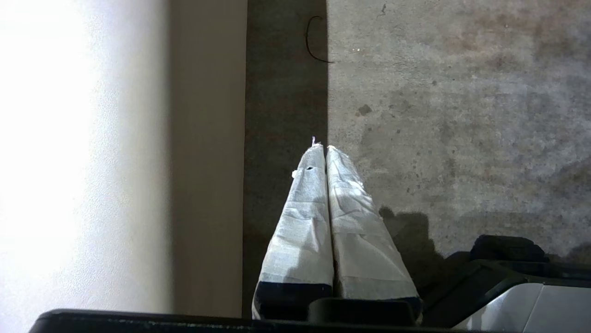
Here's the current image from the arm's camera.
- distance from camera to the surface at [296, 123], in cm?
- Roughly 58.4 cm.
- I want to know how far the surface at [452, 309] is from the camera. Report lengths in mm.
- About 351 mm.
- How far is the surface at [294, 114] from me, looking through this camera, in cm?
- Approximately 58.4 cm.
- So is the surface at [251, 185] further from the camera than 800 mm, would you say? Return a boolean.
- false
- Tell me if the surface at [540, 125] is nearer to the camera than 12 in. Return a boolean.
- false
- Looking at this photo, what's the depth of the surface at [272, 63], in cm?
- 58.4 cm, roughly.
